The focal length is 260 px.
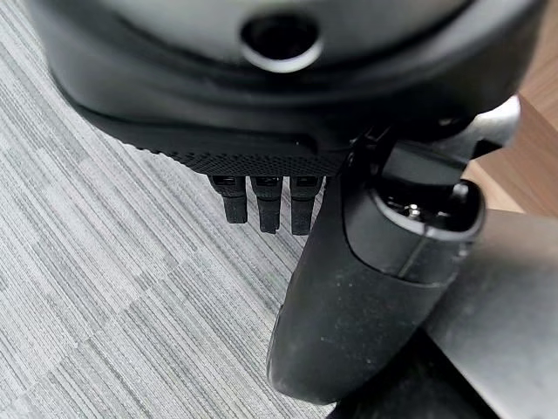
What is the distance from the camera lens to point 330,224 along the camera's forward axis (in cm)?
6.8

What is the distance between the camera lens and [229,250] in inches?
24.10

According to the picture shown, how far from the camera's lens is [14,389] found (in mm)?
529

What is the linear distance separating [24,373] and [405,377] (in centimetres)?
78.6

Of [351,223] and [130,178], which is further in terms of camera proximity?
[130,178]

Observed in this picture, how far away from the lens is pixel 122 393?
1.784 feet

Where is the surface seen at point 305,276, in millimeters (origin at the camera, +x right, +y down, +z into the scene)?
(4, 18, 83)

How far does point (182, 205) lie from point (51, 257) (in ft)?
0.995

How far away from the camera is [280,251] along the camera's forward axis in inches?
24.33

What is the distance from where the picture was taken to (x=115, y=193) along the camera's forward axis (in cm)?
62.0

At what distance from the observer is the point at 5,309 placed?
55.8cm

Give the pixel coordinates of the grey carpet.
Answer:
(105, 262)

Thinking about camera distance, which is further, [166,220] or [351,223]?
[166,220]

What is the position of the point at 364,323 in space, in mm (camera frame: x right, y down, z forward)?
(21, 30, 77)

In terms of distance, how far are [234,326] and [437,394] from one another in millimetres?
559

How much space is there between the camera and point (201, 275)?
599 mm

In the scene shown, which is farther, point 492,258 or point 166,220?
point 166,220

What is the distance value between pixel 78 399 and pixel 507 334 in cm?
75.5
